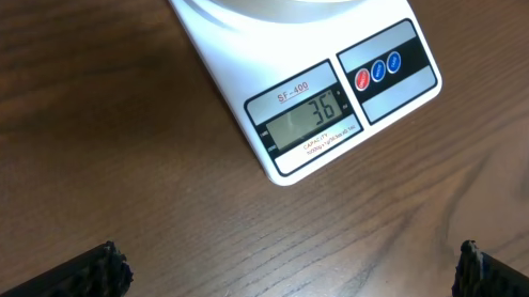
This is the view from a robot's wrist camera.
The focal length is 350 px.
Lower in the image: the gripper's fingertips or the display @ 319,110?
The gripper's fingertips are lower in the image.

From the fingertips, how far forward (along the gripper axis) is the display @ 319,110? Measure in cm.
Approximately 14.8 centimetres.

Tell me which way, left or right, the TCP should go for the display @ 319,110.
Right, no doubt.

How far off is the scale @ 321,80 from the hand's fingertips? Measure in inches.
Roughly 6.2 inches.

